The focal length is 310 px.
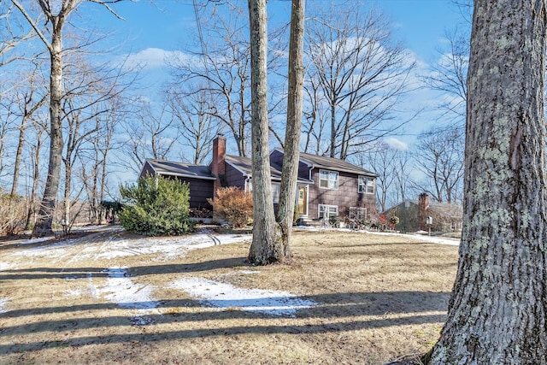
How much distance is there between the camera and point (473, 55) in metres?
2.32

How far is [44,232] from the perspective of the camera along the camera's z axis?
10.8 meters

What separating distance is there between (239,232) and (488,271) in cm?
938

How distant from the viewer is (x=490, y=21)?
223 cm

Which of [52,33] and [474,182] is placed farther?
[52,33]

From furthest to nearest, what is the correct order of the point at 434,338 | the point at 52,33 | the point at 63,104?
the point at 63,104 → the point at 52,33 → the point at 434,338

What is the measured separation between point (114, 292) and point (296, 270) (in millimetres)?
2827

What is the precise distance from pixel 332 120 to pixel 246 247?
57.1ft

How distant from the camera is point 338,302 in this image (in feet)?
13.1

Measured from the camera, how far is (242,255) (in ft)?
22.0

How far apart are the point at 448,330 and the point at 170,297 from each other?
10.8 feet

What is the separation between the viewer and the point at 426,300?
4262mm

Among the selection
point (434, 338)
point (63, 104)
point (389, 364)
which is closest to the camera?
point (389, 364)

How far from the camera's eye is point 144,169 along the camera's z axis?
18.0 meters

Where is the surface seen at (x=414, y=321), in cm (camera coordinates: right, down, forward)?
(163, 160, 359)

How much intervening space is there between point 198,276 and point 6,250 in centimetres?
622

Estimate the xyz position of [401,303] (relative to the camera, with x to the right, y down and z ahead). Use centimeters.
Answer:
(167, 158, 408)

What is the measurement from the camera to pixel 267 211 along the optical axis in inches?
228

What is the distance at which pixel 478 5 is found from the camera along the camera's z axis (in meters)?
2.35

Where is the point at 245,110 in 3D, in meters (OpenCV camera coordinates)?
(-2.04, -5.28, 22.95)

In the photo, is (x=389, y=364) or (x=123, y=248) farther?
(x=123, y=248)

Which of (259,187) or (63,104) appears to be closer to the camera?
(259,187)

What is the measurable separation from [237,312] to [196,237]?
22.5ft
